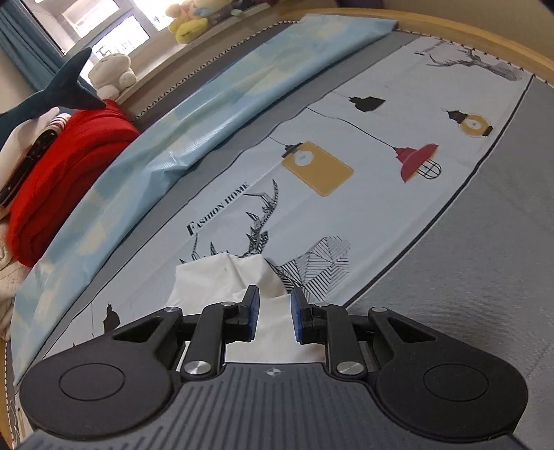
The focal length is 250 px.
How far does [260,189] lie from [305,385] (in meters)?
0.366

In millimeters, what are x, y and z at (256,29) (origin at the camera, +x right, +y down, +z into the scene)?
(-80, -963, 960)

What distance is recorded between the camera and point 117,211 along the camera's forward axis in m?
0.538

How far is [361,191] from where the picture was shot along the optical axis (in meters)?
0.320

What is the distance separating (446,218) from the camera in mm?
250

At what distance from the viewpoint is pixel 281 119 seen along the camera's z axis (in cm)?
48.1

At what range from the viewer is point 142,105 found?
97.2cm

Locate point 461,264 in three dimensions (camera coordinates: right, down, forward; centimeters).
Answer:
(19.6, 3.3, 21.8)

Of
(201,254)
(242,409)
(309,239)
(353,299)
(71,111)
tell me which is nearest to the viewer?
(242,409)

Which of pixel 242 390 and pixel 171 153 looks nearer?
pixel 242 390

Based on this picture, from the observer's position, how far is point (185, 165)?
1.663 feet

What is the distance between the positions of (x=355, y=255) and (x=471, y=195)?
16.7 cm

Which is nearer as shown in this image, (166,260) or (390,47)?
(166,260)

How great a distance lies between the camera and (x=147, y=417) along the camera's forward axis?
38 millimetres

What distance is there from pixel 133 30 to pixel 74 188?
5.267 ft

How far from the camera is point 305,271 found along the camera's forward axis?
0.978 ft

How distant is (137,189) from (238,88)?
0.363 m

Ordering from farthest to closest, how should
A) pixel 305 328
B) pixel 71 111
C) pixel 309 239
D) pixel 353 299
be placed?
1. pixel 71 111
2. pixel 309 239
3. pixel 353 299
4. pixel 305 328

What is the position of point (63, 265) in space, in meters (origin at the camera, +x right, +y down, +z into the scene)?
(-0.609, 0.096, 0.570)

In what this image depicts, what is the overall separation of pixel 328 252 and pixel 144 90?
1.114 metres

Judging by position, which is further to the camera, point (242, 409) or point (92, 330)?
point (92, 330)

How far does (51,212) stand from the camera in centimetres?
55.3

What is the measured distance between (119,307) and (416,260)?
48.5 centimetres
